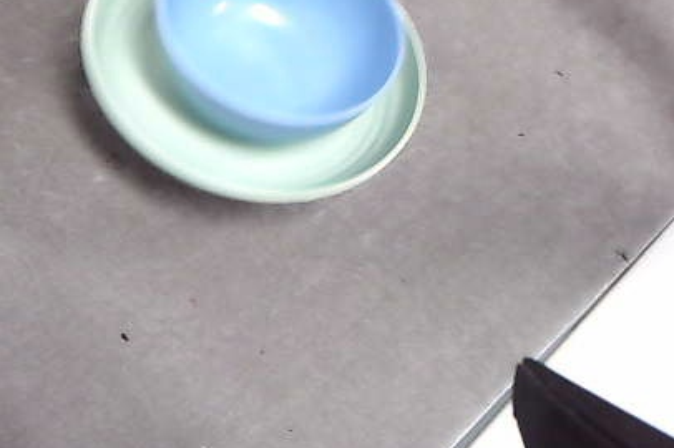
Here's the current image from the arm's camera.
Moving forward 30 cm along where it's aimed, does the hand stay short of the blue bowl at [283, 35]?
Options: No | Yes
Yes
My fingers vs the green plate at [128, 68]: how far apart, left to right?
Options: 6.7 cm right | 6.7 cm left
6.7 cm left
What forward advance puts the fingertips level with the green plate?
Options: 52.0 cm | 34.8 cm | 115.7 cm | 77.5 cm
34.8 cm
